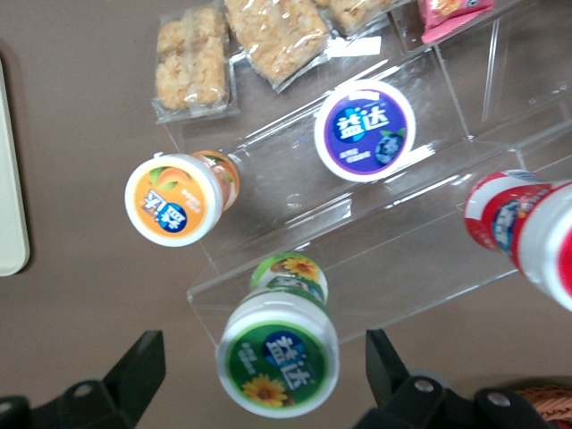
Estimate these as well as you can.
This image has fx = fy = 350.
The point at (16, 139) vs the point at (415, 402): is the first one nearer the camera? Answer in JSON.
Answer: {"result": false}
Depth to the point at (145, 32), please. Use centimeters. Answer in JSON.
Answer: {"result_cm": 34.5}
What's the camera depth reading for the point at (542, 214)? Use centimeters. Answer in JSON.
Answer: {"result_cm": 13.9}
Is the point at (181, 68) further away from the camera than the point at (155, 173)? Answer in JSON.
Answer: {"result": true}
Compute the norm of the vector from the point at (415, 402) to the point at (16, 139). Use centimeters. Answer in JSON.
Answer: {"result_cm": 46.3}
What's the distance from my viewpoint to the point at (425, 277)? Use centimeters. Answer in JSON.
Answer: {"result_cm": 22.6}
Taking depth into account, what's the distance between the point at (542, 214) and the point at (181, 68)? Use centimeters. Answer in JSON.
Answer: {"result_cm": 29.0}
